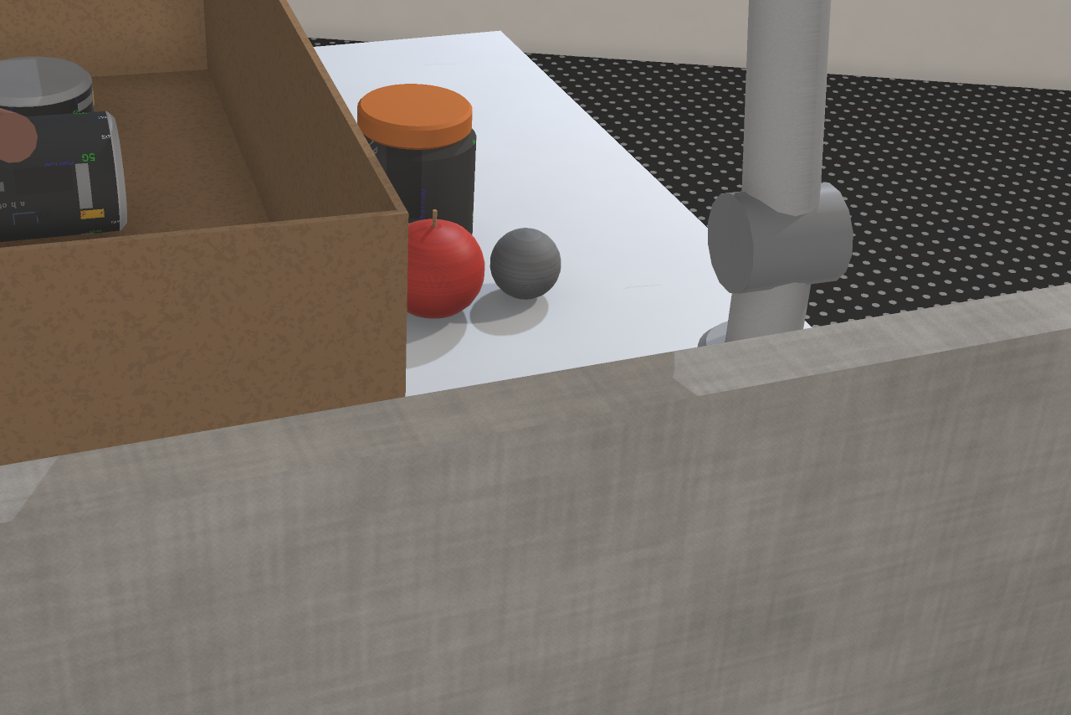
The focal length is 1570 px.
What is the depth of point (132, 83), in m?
1.19
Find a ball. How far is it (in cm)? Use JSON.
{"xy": [525, 263], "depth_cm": 92.3}
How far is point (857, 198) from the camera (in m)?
3.22
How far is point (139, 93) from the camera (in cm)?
117.7
